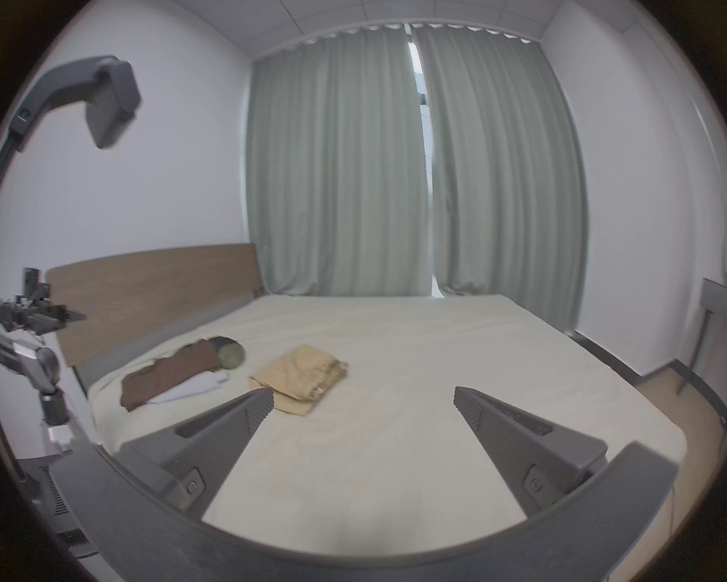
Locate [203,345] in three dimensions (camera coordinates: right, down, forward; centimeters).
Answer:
(-63.9, 21.5, 64.3)

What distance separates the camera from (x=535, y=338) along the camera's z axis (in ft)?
2.180

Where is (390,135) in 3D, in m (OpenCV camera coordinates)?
(0.197, -1.122, 1.178)

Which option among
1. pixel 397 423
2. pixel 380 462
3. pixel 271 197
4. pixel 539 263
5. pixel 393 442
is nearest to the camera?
pixel 380 462

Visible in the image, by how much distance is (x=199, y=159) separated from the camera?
95.8cm

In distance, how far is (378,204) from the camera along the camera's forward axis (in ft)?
4.393

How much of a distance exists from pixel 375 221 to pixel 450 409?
1257 millimetres

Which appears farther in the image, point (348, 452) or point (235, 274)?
point (235, 274)

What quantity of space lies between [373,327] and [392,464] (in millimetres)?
657

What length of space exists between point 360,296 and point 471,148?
1.372 metres

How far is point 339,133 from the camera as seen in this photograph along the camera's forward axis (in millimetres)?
1210

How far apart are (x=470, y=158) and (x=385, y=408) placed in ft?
5.015

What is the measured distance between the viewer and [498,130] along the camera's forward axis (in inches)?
39.28

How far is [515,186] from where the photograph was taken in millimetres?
1098

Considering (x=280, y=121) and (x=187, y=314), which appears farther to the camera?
(x=280, y=121)

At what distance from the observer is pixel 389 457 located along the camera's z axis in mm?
309

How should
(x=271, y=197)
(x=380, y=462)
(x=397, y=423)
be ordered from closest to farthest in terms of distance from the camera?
1. (x=380, y=462)
2. (x=397, y=423)
3. (x=271, y=197)

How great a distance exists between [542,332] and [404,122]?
1581 mm

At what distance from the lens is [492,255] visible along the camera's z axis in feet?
4.127

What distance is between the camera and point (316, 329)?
0.923m

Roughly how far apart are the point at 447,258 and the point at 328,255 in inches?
35.65

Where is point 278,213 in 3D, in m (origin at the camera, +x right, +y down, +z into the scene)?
(-0.692, -0.642, 1.475)
